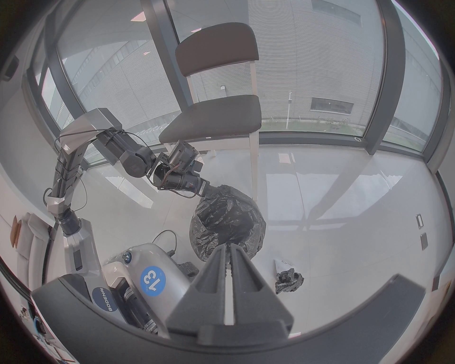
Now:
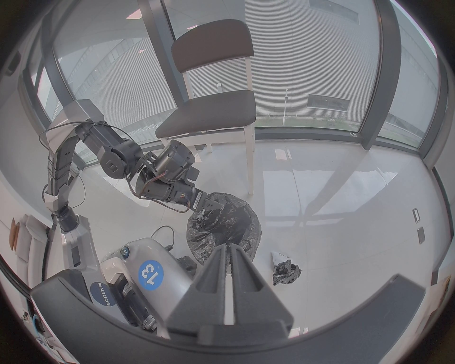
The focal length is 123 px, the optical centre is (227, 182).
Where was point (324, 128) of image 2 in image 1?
[328, 132]
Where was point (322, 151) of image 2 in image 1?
[326, 155]
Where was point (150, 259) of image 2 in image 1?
[152, 265]
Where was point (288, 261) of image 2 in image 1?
[292, 269]
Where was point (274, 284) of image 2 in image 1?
[277, 292]
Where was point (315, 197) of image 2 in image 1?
[318, 202]
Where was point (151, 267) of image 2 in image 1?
[153, 274]
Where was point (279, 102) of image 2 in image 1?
[283, 105]
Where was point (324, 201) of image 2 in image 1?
[328, 206]
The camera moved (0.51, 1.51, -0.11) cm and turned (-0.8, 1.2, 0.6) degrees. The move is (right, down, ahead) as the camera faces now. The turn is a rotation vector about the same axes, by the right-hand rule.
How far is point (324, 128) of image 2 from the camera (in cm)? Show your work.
In image 1: (328, 132)
Lens distortion: too large to triangulate
Depth by eye ≈ 80.1 cm
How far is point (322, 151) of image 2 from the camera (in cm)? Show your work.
In image 1: (326, 155)
Lens distortion: too large to triangulate
Depth by eye ≈ 76.3 cm
